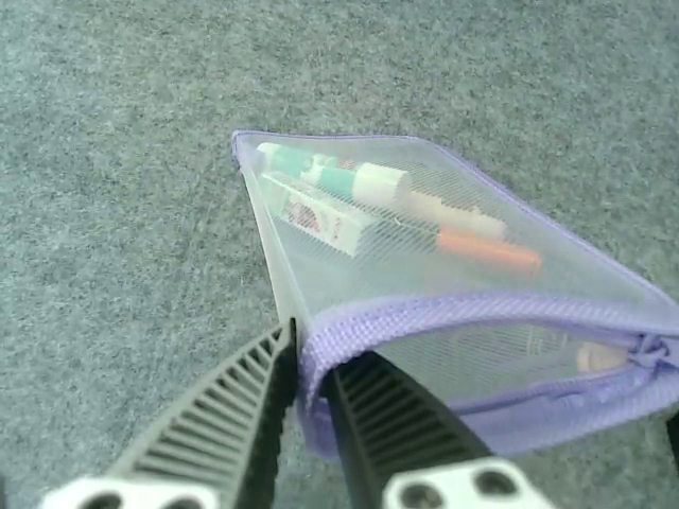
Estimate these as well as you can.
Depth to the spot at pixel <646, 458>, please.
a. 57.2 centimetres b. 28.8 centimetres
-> b
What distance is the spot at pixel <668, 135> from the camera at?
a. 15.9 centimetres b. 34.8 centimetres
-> b
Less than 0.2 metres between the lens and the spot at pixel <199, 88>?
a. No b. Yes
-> a
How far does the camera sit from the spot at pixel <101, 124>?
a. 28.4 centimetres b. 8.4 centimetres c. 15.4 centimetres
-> a
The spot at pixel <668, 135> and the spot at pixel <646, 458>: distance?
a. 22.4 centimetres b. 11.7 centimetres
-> a
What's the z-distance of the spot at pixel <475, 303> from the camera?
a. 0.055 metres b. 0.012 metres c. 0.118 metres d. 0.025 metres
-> c
